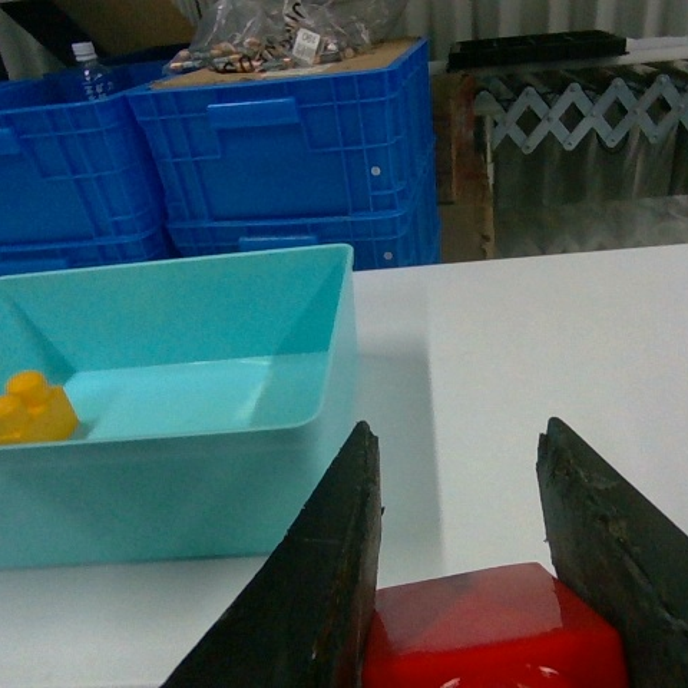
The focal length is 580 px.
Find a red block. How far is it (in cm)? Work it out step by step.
Pixel: (495, 632)
Edges: (371, 625), (609, 625)
Size in pixels = 609 - 371 = 238 px
Physical size ≈ 3.1 cm
Distance = focal length · physical size / size in pixels = 580 · 3.1 / 238 = 7.6 cm
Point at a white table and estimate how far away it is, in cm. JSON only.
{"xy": [645, 346], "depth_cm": 49.5}
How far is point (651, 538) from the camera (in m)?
0.070
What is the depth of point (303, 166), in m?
0.669
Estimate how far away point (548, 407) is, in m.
0.436
